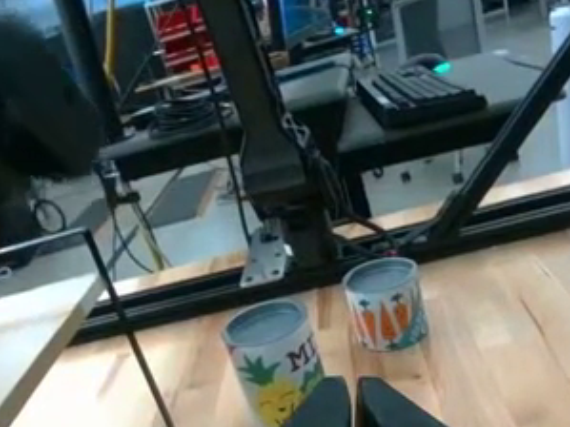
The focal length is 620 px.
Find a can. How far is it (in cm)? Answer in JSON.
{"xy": [265, 334], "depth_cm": 43.9}
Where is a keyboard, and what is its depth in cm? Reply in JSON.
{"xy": [410, 98], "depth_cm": 100.3}
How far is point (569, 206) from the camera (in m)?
0.643
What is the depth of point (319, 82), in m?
1.116
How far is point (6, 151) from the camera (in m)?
0.200
